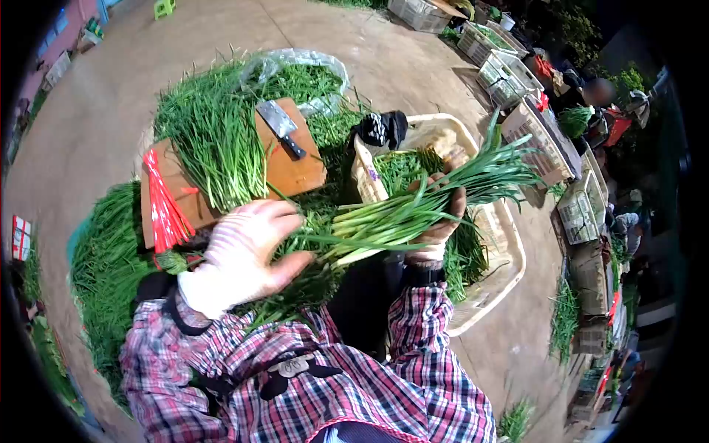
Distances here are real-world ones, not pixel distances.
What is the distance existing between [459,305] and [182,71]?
1905 millimetres

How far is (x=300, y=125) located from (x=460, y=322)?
770 millimetres

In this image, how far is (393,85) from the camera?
4.090 feet

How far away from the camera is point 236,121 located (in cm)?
58.0

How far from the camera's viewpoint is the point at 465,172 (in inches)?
12.70

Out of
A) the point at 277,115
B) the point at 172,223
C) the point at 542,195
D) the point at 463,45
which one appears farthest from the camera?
the point at 463,45

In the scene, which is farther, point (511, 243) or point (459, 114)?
point (459, 114)

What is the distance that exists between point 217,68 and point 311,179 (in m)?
1.105

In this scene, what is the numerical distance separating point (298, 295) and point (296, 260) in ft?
1.037

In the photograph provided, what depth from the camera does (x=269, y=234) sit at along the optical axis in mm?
222

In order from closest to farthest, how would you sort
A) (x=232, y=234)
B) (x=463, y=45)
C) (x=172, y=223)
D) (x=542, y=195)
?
(x=232, y=234) → (x=172, y=223) → (x=542, y=195) → (x=463, y=45)

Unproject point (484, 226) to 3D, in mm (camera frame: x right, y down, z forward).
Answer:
(540, 70, 790)

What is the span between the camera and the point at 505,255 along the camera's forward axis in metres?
0.688

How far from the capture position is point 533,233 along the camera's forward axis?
3.738ft

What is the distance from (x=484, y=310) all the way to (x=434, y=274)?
15.05 inches

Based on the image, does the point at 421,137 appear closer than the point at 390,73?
Yes

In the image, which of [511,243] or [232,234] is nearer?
[232,234]

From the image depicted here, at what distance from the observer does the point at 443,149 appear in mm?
863

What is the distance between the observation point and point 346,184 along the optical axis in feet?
2.861

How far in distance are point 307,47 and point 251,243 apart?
154.3 centimetres

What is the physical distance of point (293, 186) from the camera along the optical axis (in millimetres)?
614

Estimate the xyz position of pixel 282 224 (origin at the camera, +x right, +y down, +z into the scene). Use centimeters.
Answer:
(-7.3, 1.7, 24.1)

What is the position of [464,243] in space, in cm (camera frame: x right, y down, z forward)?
(45.3, 13.6, 79.6)
